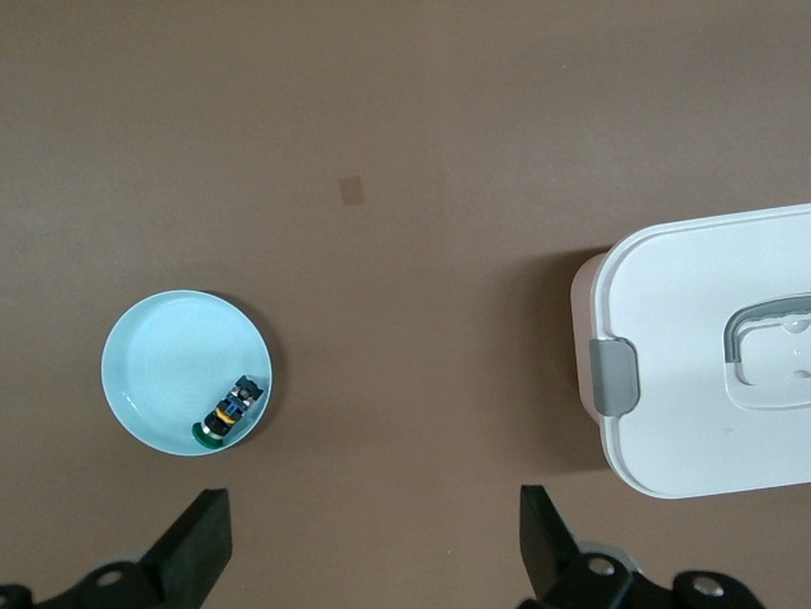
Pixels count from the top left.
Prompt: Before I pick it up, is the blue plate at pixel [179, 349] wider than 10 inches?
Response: No.

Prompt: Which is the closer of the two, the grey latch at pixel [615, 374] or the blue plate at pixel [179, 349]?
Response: The grey latch.

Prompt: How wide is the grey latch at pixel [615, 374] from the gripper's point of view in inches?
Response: 1.4 inches.

